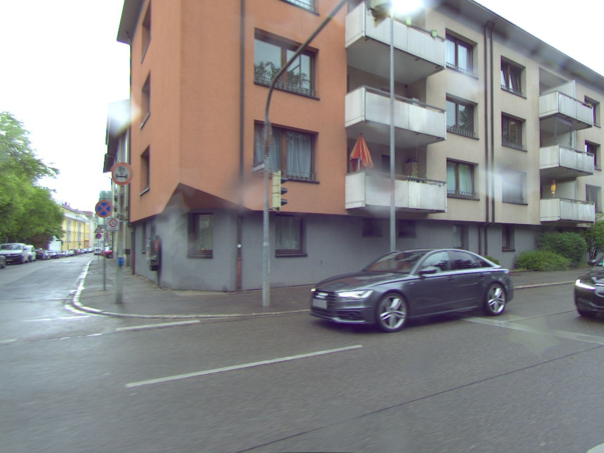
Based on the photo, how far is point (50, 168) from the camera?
3581 centimetres

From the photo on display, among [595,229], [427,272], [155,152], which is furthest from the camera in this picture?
[595,229]

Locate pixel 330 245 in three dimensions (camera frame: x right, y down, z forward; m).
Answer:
(1.02, 0.65, 13.24)

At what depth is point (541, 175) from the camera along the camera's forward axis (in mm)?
22311

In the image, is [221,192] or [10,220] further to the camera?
[10,220]

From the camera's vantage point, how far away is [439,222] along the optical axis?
16.3m

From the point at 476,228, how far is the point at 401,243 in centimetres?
518

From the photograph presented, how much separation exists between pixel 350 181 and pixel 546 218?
567 inches

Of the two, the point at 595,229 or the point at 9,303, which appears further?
the point at 595,229

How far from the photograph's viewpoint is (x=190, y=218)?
11974mm

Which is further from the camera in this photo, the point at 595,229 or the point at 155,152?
the point at 595,229

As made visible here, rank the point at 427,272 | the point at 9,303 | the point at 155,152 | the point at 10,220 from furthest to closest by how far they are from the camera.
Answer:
the point at 10,220 → the point at 155,152 → the point at 9,303 → the point at 427,272

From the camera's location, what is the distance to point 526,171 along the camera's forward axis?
19.6 metres

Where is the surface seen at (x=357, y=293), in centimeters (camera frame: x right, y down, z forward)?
(98, 114, 655)

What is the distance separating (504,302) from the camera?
788 cm

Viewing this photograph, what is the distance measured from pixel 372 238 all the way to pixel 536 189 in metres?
14.2

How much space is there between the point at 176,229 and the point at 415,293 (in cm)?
792

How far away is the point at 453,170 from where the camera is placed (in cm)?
1681

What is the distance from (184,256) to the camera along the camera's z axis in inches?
462

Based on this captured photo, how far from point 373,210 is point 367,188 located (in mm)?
1604

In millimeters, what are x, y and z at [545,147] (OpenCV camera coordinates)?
(13245, -4149, 19719)

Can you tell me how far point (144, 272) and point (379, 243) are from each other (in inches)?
391

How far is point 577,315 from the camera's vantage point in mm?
7124
